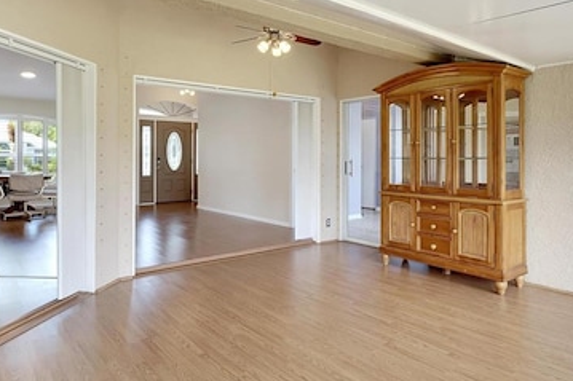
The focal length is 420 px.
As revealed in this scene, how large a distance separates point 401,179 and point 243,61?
243 cm

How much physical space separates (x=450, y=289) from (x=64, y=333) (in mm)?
3277

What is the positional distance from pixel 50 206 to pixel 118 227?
6.01 metres

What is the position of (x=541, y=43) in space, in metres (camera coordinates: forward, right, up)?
(3.14, 2.10, 1.21)

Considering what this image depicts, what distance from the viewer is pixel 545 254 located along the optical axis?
398 centimetres

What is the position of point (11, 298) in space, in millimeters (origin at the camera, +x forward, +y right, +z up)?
(3937, -2352, -917)

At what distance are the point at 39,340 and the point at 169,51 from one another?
295 cm

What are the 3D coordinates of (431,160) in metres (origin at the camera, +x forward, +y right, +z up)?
(4.37, 1.59, 0.34)

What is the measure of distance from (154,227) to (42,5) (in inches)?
190

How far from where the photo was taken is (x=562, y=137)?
376cm

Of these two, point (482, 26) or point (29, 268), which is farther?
point (29, 268)

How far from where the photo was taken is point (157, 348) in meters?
2.95

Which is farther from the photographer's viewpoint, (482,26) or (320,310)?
(320,310)

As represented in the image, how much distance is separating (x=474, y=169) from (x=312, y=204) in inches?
104

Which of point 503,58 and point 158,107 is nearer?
point 503,58

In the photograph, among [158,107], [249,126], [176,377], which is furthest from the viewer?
[158,107]

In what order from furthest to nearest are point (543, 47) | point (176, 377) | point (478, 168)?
point (478, 168), point (543, 47), point (176, 377)

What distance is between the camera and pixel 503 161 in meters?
3.75

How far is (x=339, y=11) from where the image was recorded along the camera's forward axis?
2.78m

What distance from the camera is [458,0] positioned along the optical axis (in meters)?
2.37

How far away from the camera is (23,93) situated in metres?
9.50

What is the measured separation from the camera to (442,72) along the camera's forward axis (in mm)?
4021

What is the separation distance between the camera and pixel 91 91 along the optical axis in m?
3.88
